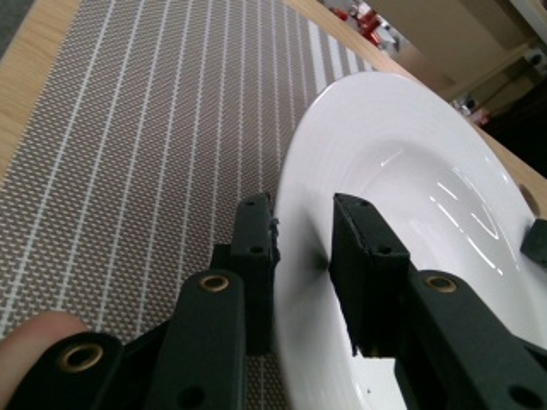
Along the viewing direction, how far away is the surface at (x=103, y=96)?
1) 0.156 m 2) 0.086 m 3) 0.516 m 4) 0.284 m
1
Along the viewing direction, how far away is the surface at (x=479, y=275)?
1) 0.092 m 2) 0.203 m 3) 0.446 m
2
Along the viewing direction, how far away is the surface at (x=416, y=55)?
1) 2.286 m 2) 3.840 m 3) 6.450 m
1
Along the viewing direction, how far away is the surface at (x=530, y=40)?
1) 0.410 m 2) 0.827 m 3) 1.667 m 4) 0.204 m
3
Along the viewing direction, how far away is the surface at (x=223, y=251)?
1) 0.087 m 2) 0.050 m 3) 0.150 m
1
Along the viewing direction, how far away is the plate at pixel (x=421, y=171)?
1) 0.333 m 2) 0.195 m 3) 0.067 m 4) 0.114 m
2
